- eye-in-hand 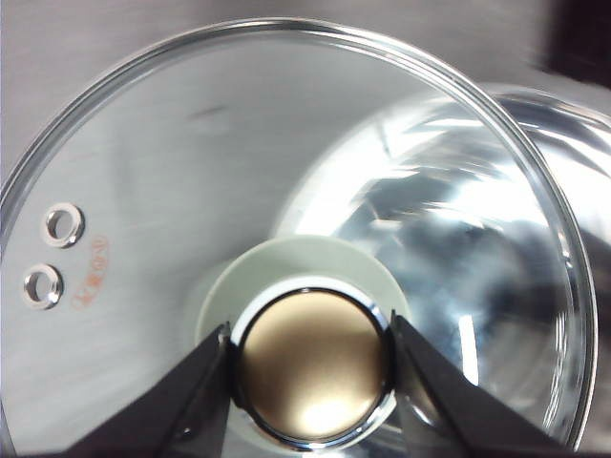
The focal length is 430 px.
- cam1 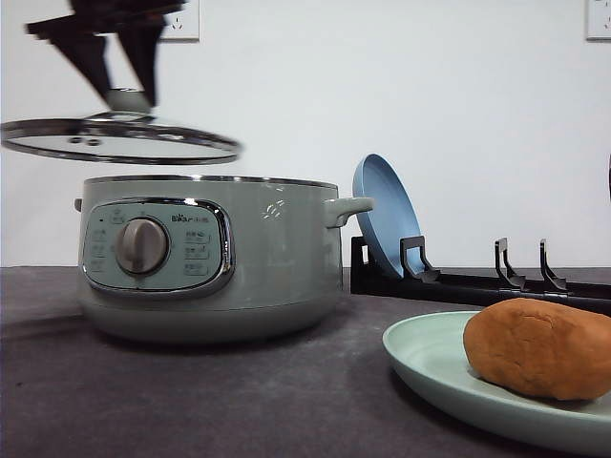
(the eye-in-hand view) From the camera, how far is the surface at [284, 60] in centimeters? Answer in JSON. {"estimate_cm": 37}
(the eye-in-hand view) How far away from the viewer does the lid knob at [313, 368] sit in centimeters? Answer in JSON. {"estimate_cm": 9}
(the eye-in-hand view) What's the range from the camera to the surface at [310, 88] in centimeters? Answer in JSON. {"estimate_cm": 37}
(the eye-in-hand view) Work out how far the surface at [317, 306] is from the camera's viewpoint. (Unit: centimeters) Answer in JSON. {"estimate_cm": 9}
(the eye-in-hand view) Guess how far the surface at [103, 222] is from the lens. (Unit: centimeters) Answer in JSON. {"estimate_cm": 35}
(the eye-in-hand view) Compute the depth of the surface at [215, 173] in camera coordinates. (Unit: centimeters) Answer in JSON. {"estimate_cm": 36}
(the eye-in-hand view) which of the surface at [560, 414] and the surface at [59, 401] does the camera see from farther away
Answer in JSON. {"estimate": "surface at [59, 401]"}
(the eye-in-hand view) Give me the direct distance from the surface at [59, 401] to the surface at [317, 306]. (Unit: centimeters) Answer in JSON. {"estimate_cm": 33}
